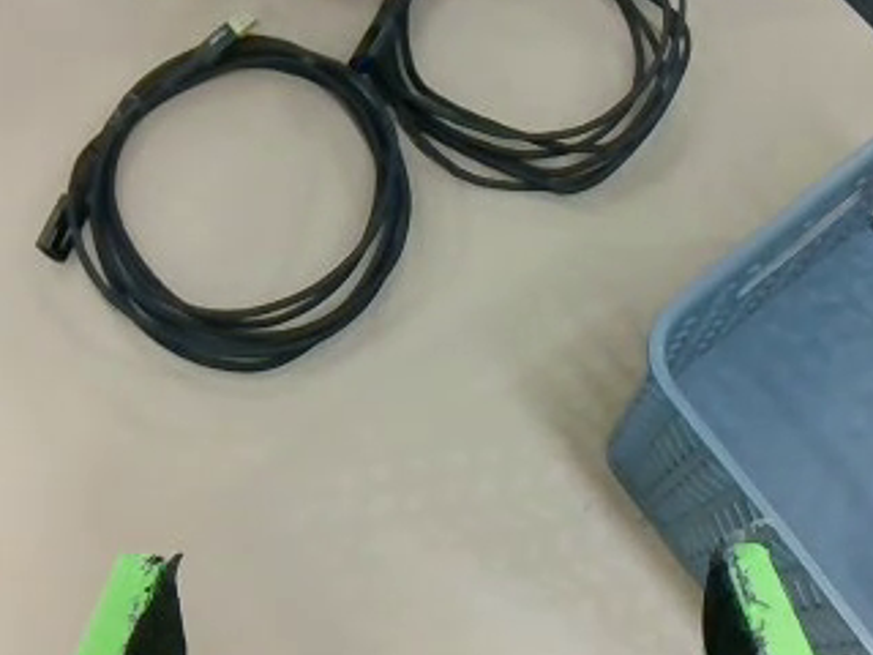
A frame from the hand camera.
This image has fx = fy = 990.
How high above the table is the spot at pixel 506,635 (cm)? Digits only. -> 0.0
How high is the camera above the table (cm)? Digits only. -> 42.5
